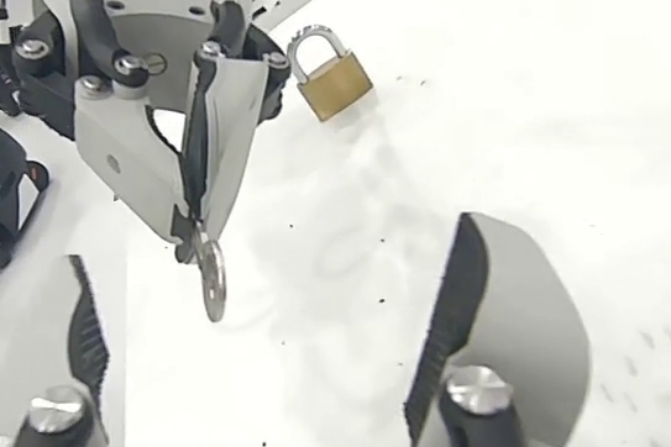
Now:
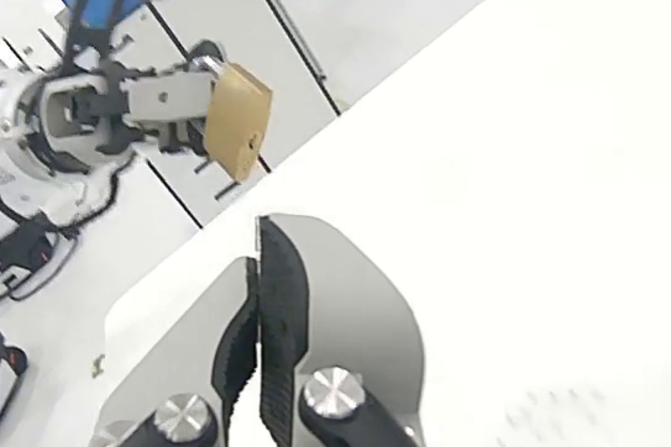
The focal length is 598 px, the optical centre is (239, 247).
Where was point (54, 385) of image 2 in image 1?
[77, 203]
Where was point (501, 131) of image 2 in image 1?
out of view
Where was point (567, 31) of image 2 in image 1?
out of view
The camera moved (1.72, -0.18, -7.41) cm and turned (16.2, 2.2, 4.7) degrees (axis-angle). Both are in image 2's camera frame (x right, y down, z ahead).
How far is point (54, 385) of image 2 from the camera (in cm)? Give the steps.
In image 1: (77, 203)
Lens distortion: small
Corrected for the turn = (77, 203) rotated by (-16.2, -2.2, -4.7) degrees = (52, 389)
Shift in y = 389 - 385 = 4 px, too small to triangulate
Depth: about 240.1 cm
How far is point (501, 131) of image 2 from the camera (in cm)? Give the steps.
In image 1: out of view, so can't triangulate
Depth: about 45.2 cm
